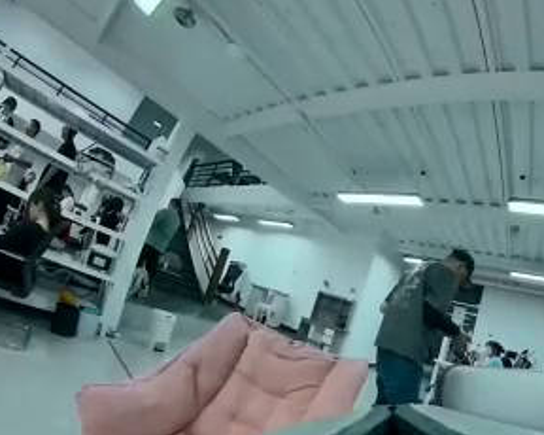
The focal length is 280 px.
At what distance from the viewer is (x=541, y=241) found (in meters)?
2.97

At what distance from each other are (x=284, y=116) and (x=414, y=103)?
1486mm

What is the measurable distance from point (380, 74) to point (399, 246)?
145.69 inches

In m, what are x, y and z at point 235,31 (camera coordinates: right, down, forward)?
(-0.416, -1.639, 2.513)

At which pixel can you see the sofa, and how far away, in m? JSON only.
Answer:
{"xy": [223, 382], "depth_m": 1.000}

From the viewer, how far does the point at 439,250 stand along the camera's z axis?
4.61 m

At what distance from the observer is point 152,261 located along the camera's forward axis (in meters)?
5.11

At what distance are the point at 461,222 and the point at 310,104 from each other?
2.87m

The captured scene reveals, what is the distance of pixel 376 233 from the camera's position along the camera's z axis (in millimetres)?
4787

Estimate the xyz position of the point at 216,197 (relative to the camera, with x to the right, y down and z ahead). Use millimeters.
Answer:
(-1253, -450, 6849)

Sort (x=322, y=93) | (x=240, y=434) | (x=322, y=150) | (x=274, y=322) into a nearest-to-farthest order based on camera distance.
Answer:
1. (x=240, y=434)
2. (x=322, y=93)
3. (x=322, y=150)
4. (x=274, y=322)

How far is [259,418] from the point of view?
2.863 ft

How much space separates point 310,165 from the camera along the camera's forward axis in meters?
4.26

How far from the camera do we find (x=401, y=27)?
172.7 centimetres

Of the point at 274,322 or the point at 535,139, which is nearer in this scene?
the point at 535,139

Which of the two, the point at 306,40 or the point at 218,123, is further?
the point at 218,123

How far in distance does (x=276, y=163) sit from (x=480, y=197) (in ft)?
10.12

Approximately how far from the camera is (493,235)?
3.57m
